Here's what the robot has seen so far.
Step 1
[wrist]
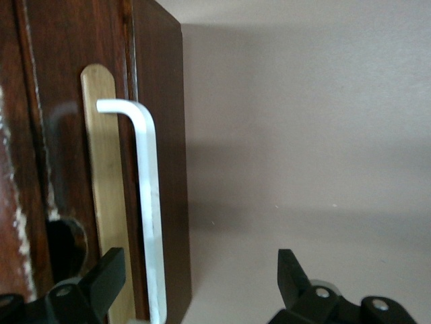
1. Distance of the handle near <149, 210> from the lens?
15.9 cm.
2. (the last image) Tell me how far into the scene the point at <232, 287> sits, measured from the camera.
32.7 cm.
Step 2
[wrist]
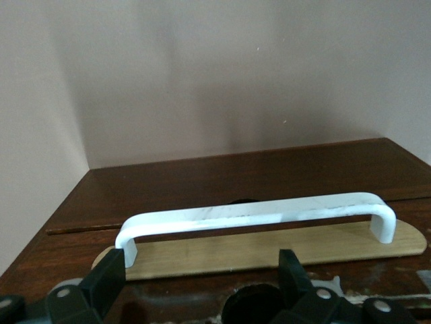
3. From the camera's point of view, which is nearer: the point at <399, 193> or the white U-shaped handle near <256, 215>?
The white U-shaped handle near <256, 215>.
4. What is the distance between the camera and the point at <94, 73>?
24.9 cm.
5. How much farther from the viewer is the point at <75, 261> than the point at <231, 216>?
3.0 cm.
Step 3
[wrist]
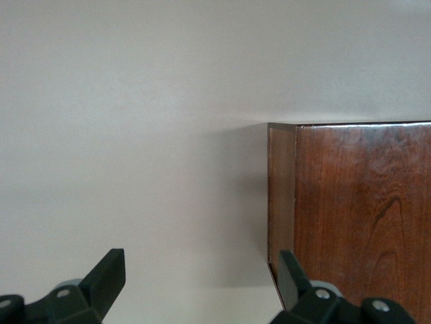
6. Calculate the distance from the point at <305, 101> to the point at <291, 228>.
30.1 cm.
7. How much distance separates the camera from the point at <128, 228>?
62.7 cm.
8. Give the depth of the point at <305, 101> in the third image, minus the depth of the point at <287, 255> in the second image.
43.6 cm.
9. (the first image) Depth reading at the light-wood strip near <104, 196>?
16.0 cm.
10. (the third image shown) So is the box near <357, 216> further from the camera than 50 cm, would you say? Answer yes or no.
No.
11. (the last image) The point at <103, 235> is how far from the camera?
63.0 cm.
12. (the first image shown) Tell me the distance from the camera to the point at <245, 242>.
31.1 cm.
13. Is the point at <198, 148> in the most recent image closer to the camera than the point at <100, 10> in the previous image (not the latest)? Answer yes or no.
No.
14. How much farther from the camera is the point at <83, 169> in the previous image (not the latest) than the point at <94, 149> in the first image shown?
15.0 cm.
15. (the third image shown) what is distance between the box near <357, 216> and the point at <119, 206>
49.8 cm.
